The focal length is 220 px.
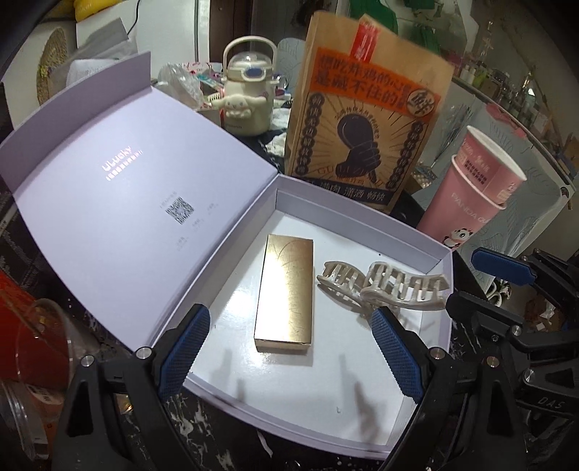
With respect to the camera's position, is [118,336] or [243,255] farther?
[243,255]

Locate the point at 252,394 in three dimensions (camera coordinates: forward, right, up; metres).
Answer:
(0.160, -0.032, -0.130)

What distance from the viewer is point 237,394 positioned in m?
0.157

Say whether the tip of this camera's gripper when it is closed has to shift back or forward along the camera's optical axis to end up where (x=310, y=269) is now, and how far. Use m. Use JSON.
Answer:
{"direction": "forward", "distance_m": 0.064}

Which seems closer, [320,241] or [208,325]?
[208,325]

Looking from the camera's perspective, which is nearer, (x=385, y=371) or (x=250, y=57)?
(x=385, y=371)

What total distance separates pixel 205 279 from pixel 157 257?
0.045 metres

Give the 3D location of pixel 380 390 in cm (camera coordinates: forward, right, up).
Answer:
(16.8, 8.9, -14.1)

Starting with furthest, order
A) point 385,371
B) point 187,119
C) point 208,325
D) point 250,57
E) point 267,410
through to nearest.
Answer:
point 250,57, point 187,119, point 385,371, point 267,410, point 208,325

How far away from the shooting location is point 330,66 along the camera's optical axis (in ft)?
0.490

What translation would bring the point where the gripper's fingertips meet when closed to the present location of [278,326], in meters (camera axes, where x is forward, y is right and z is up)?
(0.031, -0.008, -0.027)

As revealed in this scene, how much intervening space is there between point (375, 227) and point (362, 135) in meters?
0.106

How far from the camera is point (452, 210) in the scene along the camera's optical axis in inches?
7.76

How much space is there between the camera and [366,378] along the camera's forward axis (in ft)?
0.576

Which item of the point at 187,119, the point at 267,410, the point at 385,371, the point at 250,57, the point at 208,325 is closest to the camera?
the point at 208,325

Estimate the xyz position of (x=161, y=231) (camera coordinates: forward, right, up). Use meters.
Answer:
(0.155, -0.100, 0.011)

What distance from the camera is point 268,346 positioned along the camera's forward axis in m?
0.179

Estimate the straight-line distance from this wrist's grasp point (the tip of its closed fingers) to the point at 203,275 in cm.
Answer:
7.8

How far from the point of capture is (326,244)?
0.261 m

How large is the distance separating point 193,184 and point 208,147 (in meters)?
0.051

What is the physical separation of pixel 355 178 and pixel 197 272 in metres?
0.204

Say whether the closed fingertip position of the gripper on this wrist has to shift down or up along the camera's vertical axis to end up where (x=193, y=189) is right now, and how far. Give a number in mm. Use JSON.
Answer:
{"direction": "up", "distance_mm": 84}

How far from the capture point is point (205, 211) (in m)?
0.180

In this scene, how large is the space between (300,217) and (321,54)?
7.51 inches

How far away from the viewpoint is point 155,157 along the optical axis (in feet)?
0.560

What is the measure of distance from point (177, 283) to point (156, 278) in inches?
0.69

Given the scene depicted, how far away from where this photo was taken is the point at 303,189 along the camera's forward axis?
0.247m
